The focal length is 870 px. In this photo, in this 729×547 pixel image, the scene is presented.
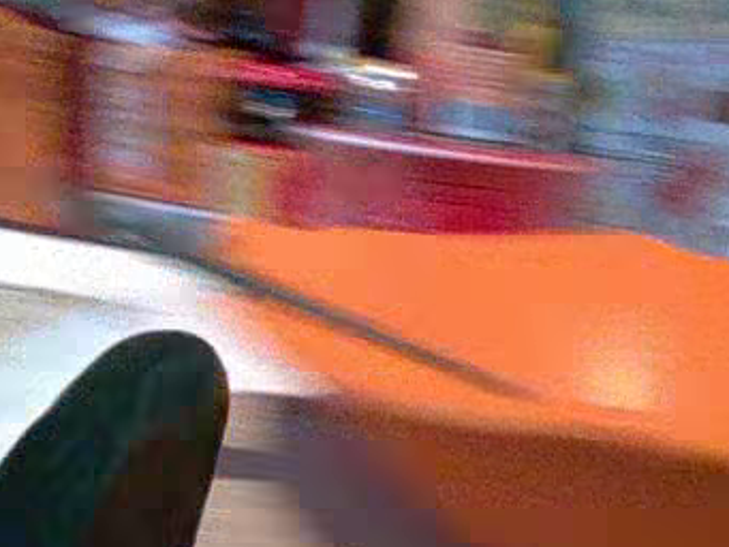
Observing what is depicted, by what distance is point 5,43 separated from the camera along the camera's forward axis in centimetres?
47.7

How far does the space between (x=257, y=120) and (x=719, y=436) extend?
1.103ft

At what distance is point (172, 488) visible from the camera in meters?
0.081

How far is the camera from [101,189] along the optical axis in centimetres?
48.1

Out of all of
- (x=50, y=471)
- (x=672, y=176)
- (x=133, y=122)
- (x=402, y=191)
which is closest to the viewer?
(x=50, y=471)

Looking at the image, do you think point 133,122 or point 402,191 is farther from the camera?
point 133,122

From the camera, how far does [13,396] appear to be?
251mm

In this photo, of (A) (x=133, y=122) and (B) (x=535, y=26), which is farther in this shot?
(A) (x=133, y=122)

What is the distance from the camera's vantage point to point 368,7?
1.512ft

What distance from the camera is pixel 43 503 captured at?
0.216ft

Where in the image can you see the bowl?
[586,400]

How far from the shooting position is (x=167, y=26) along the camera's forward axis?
1.517 ft

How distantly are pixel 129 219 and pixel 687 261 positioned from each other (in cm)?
30.9

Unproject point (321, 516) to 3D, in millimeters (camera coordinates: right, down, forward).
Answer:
(-10, 56, 198)

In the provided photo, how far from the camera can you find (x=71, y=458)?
7.0 centimetres

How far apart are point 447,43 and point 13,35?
9.81 inches

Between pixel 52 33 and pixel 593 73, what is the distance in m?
0.278

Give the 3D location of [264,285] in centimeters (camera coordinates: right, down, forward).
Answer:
(-2.0, 0.3, 17.8)
